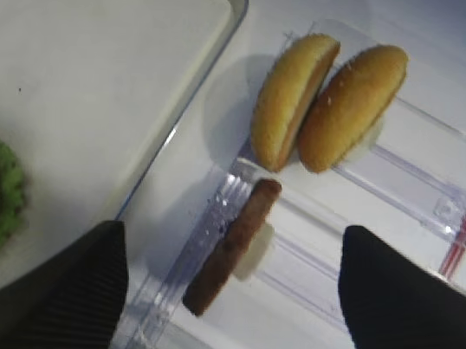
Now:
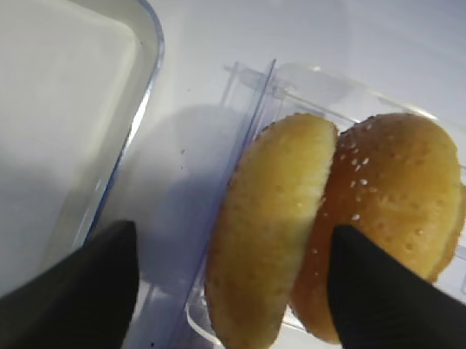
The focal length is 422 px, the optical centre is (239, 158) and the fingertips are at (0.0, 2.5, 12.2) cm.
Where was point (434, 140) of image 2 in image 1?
[393, 49]
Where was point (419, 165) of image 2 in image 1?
[380, 57]
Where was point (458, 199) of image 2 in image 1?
[399, 77]
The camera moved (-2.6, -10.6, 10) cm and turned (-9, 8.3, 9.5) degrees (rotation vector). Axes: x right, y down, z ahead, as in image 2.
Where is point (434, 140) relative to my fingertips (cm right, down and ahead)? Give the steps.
Match in image 1: (393, 49)
Lens distortion: small
Corrected for the turn = (393, 49) rotated by (9, -8.3, -9.5) degrees = (308, -39)
Disparity in y = -39 − 140 = -179 px
Pixels from centre = -39 − 158 = -197 px
Depth = (focal length × move down − pixels from centre × move ahead) / disparity = (422 × (-10.6) − (-197) × 10) / (-179) = (-4473.2 − (-1970)) / (-179) = -2503.2 / (-179) = 14.0 cm
Right of the camera = (x − centre x) × depth / focal length = (434 − 239) × 14.0 / 422 = 6.5 cm
Down from the camera = (y − centre y) × depth / focal length = (140 − 158) × 14.0 / 422 = -0.6 cm
Offset = (right, down, depth) − fingertips = (6.5, -0.6, 14.0) − (0.0, 2.5, 12.2) = (6.5, -3.1, 1.8) cm
Between the fingers? no
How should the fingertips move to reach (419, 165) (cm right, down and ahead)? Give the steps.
Match in image 1: (380, 57)
Lens distortion: small
Corrected for the turn = (380, 57) rotated by (9, -8.3, -9.5) degrees = (296, -29)
Disparity in y = -29 − 165 = -194 px
Pixels from centre = -29 − 158 = -187 px
Depth = (focal length × move down − pixels from centre × move ahead) / disparity = (422 × (-10.6) − (-187) × 10) / (-194) = (-4473.2 − (-1870)) / (-194) = -2603.2 / (-194) = 13.4 cm
Right of the camera = (x − centre x) × depth / focal length = (419 − 239) × 13.4 / 422 = 5.7 cm
Down from the camera = (y − centre y) × depth / focal length = (165 − 158) × 13.4 / 422 = 0.2 cm
Offset = (right, down, depth) − fingertips = (5.7, 0.2, 13.4) − (0.0, 2.5, 12.2) = (5.7, -2.3, 1.2) cm
Between the fingers? no
